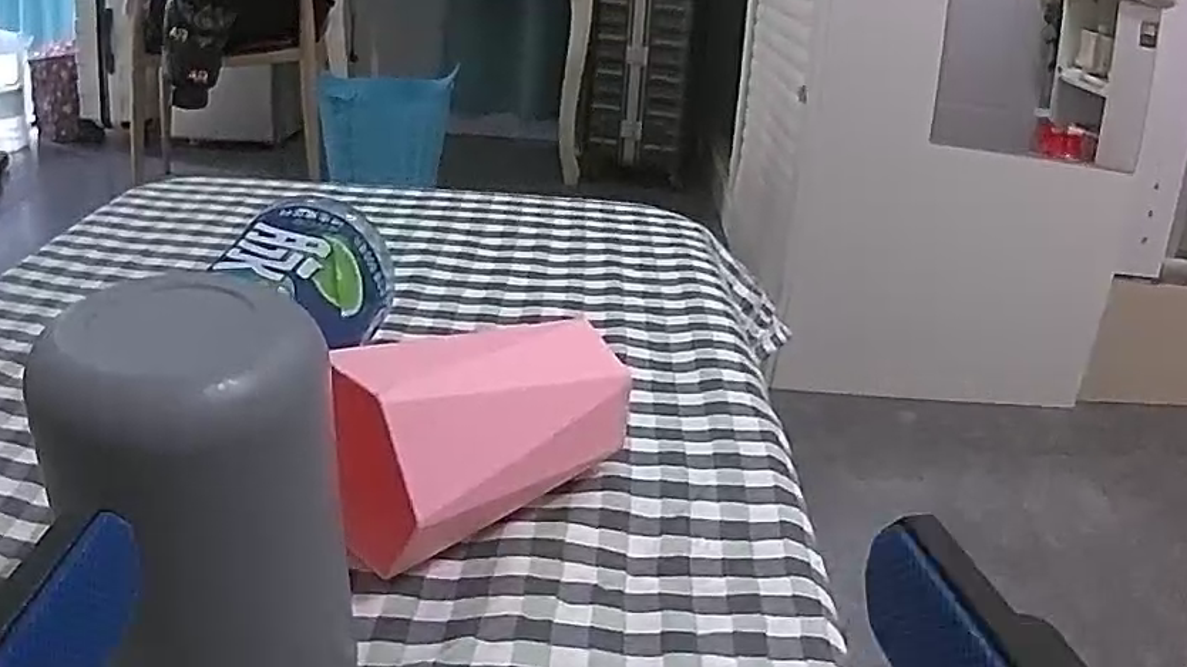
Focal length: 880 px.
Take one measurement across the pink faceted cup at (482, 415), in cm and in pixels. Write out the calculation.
Actual span ≈ 5.9 cm
Opposite edges: (471, 330), (496, 520)
Apparent span = √((496 - 471)² + (520 - 330)²) = 192 px
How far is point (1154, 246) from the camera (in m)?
1.250
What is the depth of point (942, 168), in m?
1.233
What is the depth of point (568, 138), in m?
2.481
